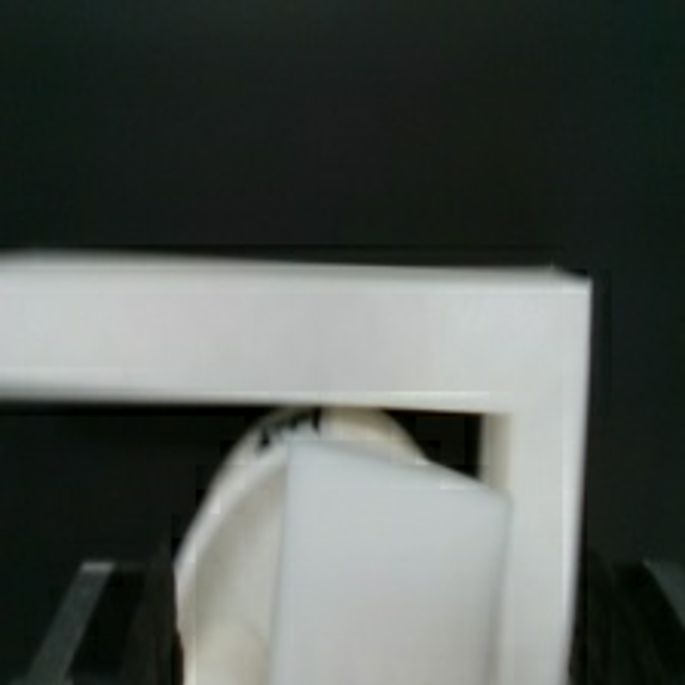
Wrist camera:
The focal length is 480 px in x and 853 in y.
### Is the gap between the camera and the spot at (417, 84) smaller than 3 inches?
No.

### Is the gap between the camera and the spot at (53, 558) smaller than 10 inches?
Yes.

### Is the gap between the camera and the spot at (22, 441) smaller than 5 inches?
No.

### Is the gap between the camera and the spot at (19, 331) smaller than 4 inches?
No.

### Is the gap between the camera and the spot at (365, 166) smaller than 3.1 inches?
No.

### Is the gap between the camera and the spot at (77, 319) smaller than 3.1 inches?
No.

